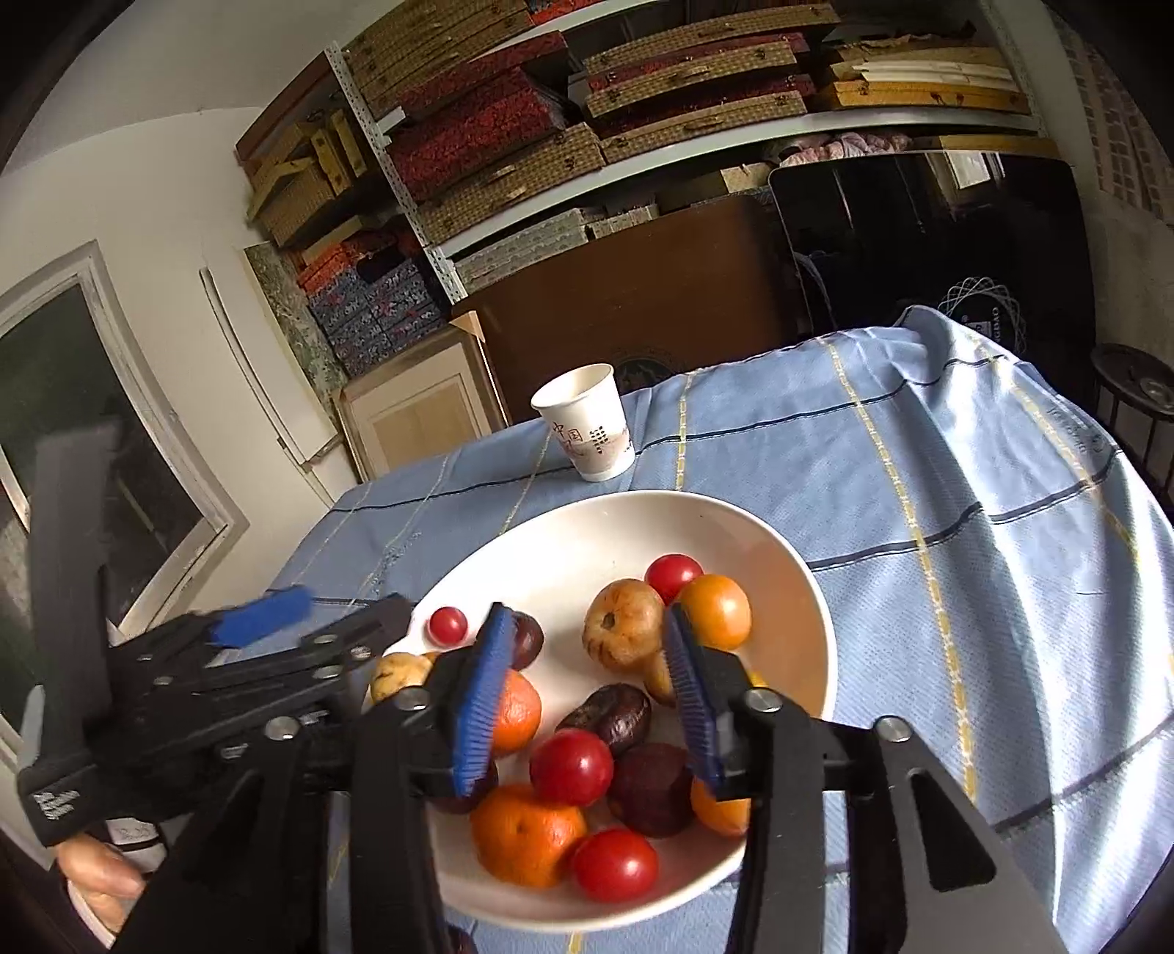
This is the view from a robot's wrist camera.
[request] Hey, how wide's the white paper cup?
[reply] Approximately 59 mm
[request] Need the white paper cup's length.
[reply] Approximately 102 mm
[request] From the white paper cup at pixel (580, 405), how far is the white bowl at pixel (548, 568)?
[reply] Approximately 127 mm
